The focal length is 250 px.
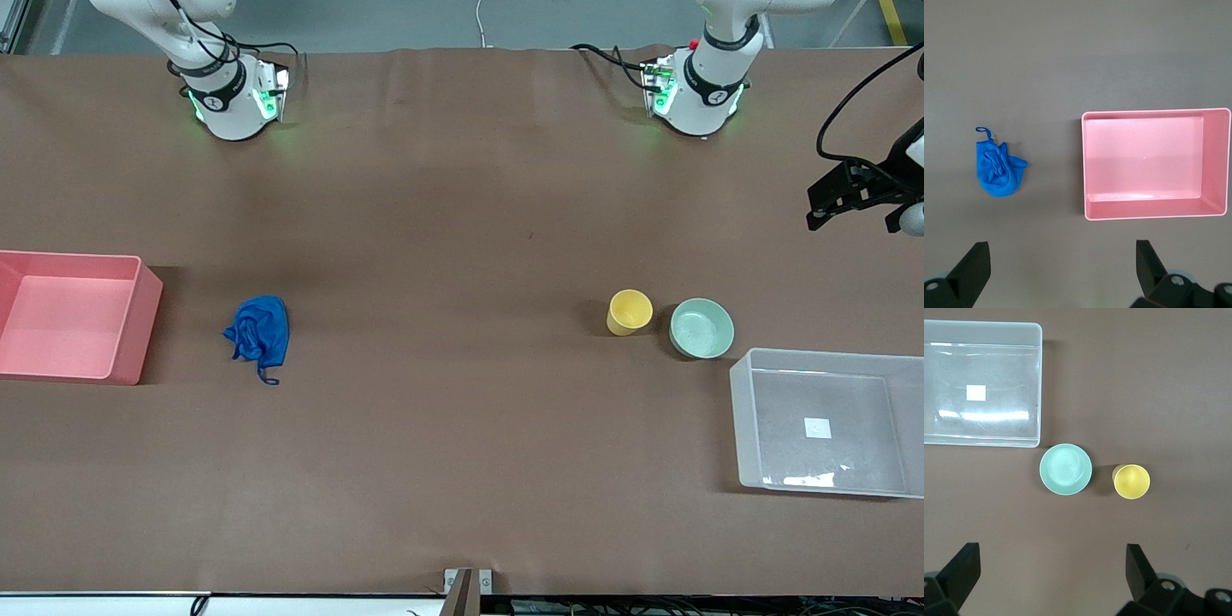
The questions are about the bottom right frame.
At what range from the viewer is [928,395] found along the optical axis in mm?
576

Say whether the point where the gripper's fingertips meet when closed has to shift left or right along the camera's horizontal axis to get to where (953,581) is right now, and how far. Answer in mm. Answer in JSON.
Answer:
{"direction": "left", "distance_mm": 43}

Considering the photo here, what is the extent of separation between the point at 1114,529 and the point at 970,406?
46.9 cm

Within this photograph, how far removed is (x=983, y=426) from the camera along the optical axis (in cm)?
59.2

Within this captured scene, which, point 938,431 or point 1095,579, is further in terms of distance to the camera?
point 1095,579

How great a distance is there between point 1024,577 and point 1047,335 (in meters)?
0.60

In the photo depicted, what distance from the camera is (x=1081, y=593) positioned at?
25.82 inches

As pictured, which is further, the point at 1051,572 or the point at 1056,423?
the point at 1051,572

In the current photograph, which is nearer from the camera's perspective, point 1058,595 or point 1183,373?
point 1183,373

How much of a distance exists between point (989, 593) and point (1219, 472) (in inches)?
26.48

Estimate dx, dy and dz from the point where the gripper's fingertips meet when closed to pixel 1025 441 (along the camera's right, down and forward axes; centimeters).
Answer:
(-10.9, -11.4, 43.2)

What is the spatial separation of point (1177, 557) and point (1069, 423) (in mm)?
448

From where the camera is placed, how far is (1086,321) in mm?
574

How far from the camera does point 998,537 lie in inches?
24.66

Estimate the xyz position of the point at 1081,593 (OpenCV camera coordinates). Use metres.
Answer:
(0.009, 0.351, 0.656)

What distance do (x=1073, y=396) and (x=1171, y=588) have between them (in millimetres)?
534

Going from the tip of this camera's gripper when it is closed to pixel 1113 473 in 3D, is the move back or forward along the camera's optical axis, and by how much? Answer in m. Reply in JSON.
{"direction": "forward", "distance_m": 0.434}

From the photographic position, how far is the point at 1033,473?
0.61 meters

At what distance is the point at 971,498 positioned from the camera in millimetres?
611

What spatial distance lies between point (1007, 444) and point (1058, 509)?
21.6 cm

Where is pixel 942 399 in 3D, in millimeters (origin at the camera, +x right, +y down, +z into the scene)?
(-323, -149, 579)

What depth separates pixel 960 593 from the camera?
0.404 feet

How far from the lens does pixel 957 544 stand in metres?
0.62

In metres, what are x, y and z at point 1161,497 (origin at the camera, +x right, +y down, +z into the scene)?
(0.209, 0.088, 0.633)

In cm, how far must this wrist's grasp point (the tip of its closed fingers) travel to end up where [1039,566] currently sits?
52.8
